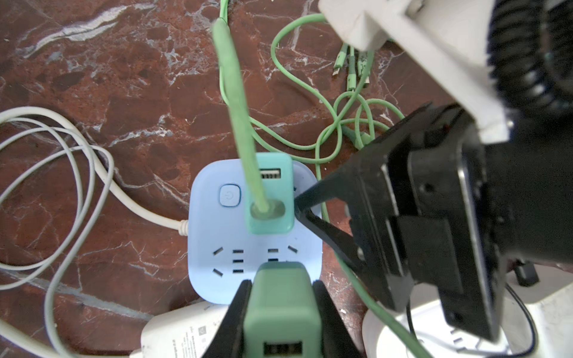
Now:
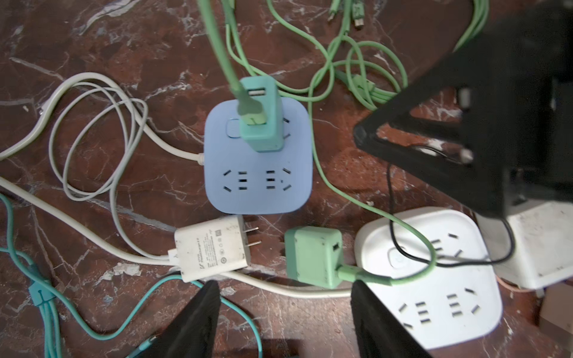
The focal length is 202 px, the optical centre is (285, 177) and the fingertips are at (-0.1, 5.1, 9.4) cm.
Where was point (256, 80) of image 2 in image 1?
[271, 159]
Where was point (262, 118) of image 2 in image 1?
[272, 204]
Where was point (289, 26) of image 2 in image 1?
[291, 76]
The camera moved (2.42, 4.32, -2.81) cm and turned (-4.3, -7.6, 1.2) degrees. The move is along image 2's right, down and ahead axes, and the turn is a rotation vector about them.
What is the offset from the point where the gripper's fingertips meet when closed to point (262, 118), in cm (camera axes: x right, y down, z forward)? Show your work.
Match in image 1: (272, 204)
Lens distortion: small
Corrected for the turn = (272, 204) rotated by (4.3, 7.6, -1.2) degrees = (299, 189)
Parallax in y = 189 - 118 = 71 px
Pixels from centre = 189 - 177 = 12 px
Depth = (focal length * move down - pixels from centre * move ahead) / parallax = (202 * 4.32 - 12 * (-2.81)) / 71 = (872.64 - (-33.72)) / 71 = 906.36 / 71 = 12.8 cm
Right of the camera ~ -1.4 cm
Down from the camera ~ -3.5 cm
From the fingertips = (right, down, depth) - fingertips = (-1.4, -3.5, 12.8) - (-0.1, 5.1, 9.4) = (-1.3, -8.6, 3.4) cm
Between the fingers? no
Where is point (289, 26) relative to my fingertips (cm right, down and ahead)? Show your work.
Match in image 1: (291, 76)
Lens distortion: small
Corrected for the turn = (291, 76) rotated by (4.3, 7.6, -1.2) degrees = (317, 54)
Parallax in x = 317 - 289 = 28 px
Pixels from centre = 317 - 285 = 32 px
Depth = (focal length * move right - pixels from centre * move ahead) / parallax = (202 * 2.42 - 32 * (-2.81)) / 28 = (488.84 - (-89.92)) / 28 = 578.76 / 28 = 20.7 cm
Right of the camera ~ 0.5 cm
Down from the camera ~ -14.6 cm
From the fingertips = (right, down, depth) - fingertips = (0.5, -14.6, 20.7) - (-0.1, 5.1, 9.4) = (0.6, -19.7, 11.3) cm
Between the fingers? no
